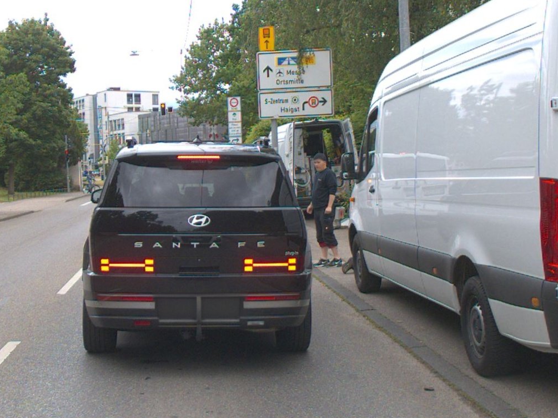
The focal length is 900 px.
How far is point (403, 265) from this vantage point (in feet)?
29.3

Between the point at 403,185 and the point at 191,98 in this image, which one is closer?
the point at 403,185

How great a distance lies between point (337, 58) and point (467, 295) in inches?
781

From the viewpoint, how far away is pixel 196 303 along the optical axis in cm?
667

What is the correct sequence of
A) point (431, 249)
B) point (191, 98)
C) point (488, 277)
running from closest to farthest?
point (488, 277), point (431, 249), point (191, 98)

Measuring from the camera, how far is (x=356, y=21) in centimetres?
2087

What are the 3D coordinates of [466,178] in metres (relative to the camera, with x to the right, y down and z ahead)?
(1.40, -0.22, 6.87)

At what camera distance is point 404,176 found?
8.67 meters

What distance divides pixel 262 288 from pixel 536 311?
2027mm

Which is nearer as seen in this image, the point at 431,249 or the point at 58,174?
the point at 431,249

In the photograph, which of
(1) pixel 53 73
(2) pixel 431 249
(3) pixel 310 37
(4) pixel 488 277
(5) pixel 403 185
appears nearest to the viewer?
(4) pixel 488 277

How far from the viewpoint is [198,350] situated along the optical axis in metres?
7.08

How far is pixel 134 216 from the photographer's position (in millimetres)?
6566

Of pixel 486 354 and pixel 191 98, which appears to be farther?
pixel 191 98

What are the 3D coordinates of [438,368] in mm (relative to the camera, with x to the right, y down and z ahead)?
(1205, 1159, 7008)

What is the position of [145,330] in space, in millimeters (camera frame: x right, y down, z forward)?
(-1013, 878, 6803)

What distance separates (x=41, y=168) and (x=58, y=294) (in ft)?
204

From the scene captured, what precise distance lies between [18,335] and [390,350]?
3.37 m

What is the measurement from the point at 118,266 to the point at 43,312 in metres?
3.22

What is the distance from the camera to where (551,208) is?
5.38m

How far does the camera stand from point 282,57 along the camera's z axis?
24053mm

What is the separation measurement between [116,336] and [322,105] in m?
17.4

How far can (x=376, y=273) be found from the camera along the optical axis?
10.7m
